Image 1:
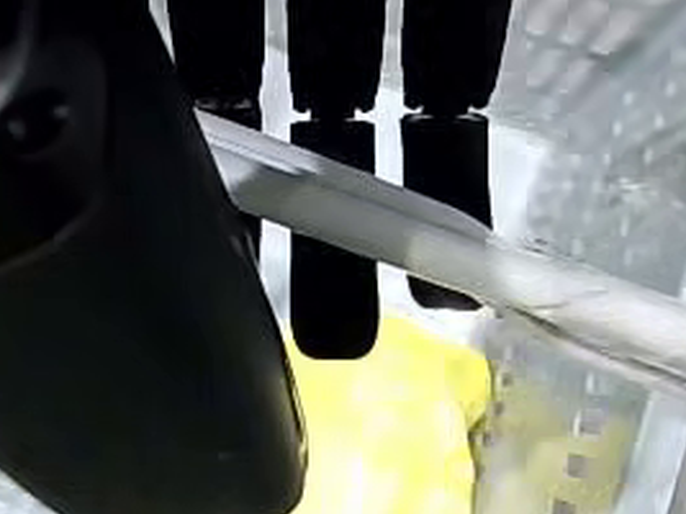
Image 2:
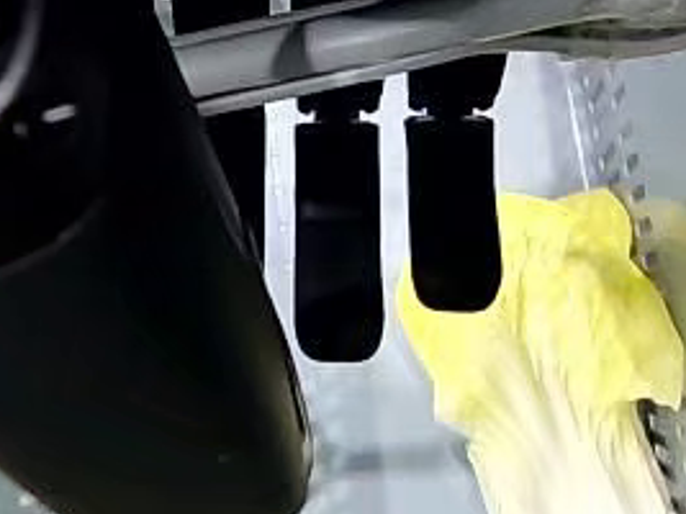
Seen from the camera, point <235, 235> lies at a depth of 8.1cm.
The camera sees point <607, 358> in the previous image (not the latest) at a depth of 14.0cm.
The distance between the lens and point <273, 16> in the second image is 9.8cm.
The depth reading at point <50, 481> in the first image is 7.9cm.
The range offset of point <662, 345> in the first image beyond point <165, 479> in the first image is 4.7cm.
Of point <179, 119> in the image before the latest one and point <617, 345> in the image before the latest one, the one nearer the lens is point <179, 119> in the image before the latest one.
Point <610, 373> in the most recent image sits 36.5cm from the camera.
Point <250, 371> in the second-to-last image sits 8.4cm from the camera.
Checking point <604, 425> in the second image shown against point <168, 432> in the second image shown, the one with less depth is point <168, 432> in the second image shown.
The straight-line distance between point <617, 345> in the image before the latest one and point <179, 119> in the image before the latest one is 8.6cm.
